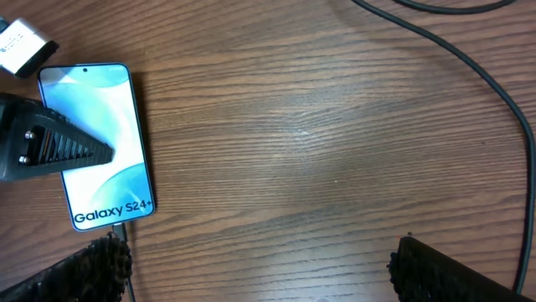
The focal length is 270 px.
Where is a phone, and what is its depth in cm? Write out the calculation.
Pixel: (86, 89)
Opposite edges: (81, 65), (117, 222)
Apparent size = sqrt((117 - 81)^2 + (222 - 65)^2) = 161 px
True size: about 16.2 cm
Depth = focal length * true size / apparent size = 270 * 16.2 / 161 = 27.2 cm
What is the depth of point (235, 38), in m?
0.27
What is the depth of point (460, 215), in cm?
23.6
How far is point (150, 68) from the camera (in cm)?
29.1
